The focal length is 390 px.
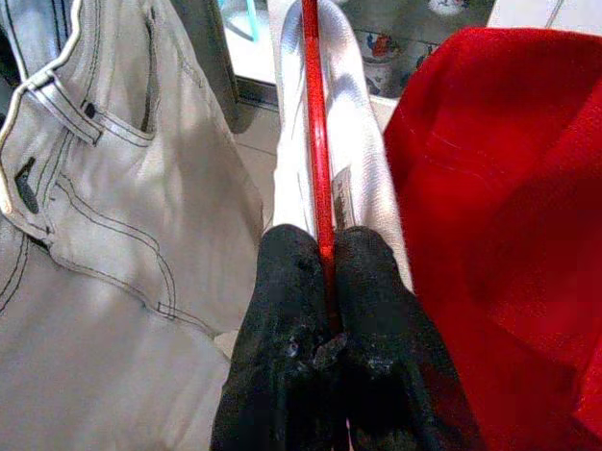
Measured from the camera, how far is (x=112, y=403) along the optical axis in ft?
0.84

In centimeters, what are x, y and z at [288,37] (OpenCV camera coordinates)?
(-0.5, -6.8, 14.0)

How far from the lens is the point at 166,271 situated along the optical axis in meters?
0.31

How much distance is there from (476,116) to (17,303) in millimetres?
222

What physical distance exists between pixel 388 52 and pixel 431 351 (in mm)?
714

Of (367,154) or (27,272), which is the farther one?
(27,272)

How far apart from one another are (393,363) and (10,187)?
180 millimetres

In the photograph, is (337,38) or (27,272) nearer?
(337,38)

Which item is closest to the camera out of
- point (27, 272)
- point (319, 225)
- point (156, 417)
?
point (319, 225)

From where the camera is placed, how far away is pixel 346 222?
112 mm

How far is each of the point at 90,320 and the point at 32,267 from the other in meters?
0.06

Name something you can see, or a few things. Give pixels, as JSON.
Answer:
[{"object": "red hanger", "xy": [316, 110]}]

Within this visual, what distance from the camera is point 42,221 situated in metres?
0.19

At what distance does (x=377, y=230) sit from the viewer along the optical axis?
0.350 feet

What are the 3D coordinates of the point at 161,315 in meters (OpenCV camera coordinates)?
(-0.109, 0.071, 0.306)

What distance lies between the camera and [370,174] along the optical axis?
0.381 feet

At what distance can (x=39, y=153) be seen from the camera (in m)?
0.18

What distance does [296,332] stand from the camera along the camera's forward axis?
62 mm
